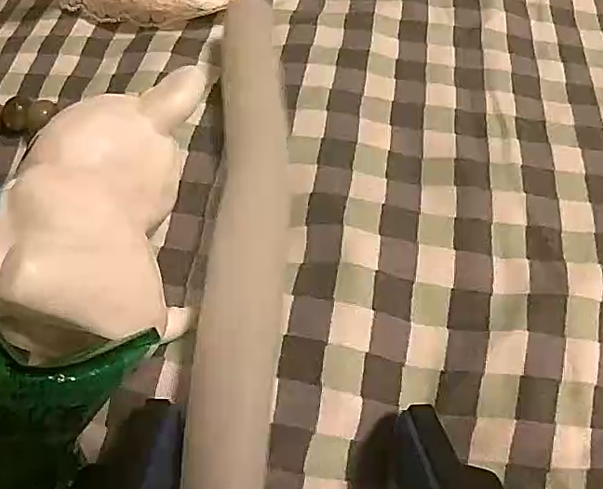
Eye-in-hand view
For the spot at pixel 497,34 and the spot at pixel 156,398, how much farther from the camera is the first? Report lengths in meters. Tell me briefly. Just about 0.061 m.
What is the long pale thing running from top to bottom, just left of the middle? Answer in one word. Tube
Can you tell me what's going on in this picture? A long pale tube stretches over a checked cloth, with a white animal-shaped figure and something shiny and green to its left, and dark gripper fingers at the bottom edge.
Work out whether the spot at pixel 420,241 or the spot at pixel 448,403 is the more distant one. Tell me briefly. The spot at pixel 420,241 is farther.
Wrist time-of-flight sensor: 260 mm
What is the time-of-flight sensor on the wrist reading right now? 260 mm
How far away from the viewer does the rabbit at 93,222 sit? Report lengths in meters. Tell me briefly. It's roughly 0.102 m from the lens.
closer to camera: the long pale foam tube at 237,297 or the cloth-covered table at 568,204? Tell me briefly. The long pale foam tube is nearer the lens.
